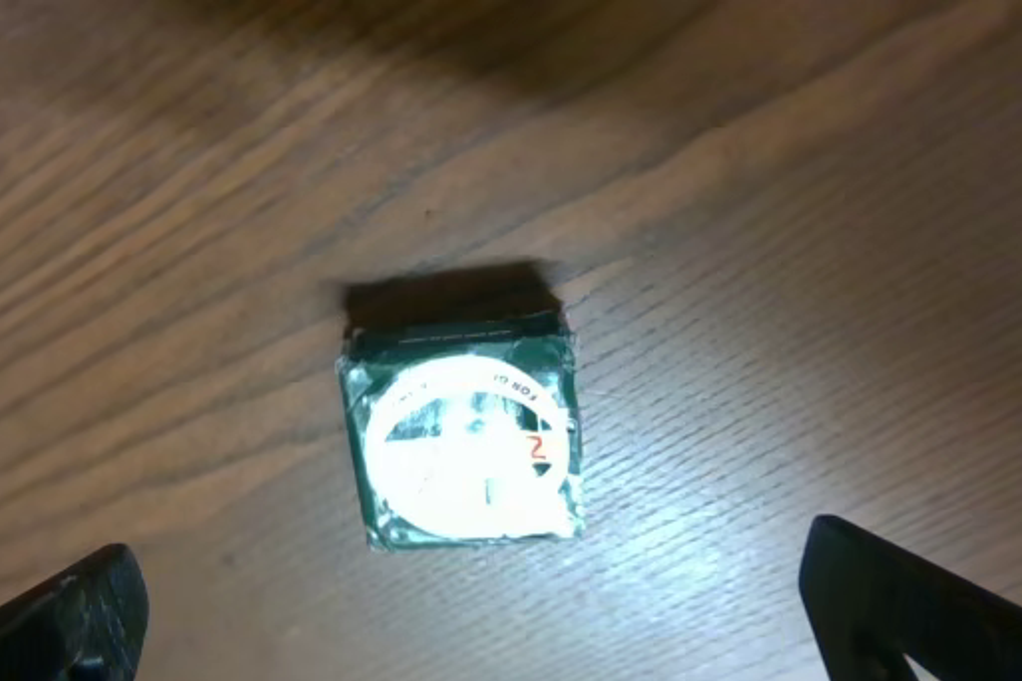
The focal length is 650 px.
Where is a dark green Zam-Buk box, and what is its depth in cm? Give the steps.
Position in the image: (459, 399)
Opposite edges: (351, 442), (578, 423)
Size in pixels = sqrt((578 - 351)^2 + (442 - 423)^2) = 228 px
Real size ≈ 6.1 cm
Distance = focal length * real size / size in pixels = 650 * 6.1 / 228 = 17.4 cm
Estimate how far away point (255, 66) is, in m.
0.172
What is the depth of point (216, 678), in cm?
23.3
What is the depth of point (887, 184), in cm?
17.7
